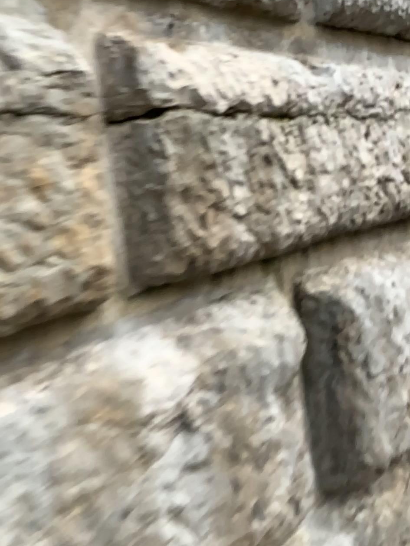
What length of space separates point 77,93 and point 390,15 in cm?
96

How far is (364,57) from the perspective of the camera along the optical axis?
5.07ft

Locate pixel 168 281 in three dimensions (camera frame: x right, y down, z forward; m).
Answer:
(-0.05, 0.01, 1.02)

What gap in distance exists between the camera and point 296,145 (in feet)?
3.90

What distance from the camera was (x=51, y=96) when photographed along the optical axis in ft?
2.56

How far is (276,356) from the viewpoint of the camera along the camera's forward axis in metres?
1.15

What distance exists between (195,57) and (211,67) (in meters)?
0.03

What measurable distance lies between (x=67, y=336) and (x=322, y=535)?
0.64 metres

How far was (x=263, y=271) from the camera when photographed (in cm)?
124

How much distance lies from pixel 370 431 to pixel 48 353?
0.72 meters

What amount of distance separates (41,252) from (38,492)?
25cm

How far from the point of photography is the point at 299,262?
1.33m

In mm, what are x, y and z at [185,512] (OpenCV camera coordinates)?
(-26, 312, 943)

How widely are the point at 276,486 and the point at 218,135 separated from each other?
0.55m

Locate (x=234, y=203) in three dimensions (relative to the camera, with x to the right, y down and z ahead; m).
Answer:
(0.04, -0.10, 1.06)

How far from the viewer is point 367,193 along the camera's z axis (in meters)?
1.40

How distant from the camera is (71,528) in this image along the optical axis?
79cm

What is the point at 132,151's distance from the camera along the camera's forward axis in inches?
36.8
